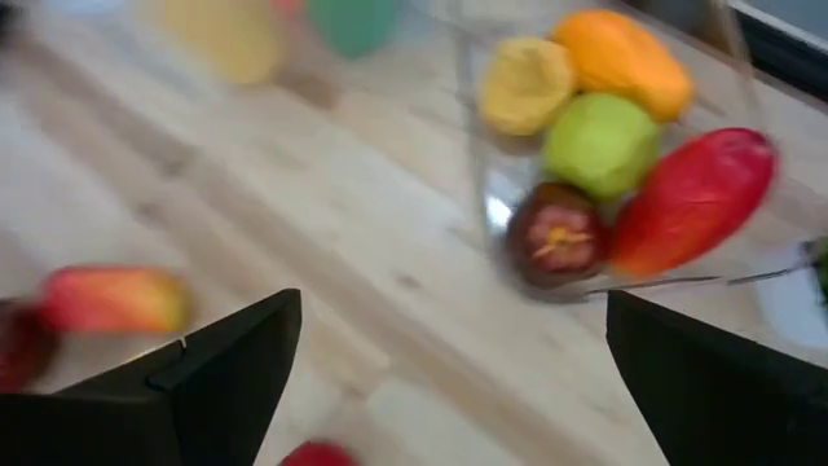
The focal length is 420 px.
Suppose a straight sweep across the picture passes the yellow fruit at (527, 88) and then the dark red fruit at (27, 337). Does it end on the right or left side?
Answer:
Left
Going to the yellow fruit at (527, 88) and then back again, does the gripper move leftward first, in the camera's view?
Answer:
No
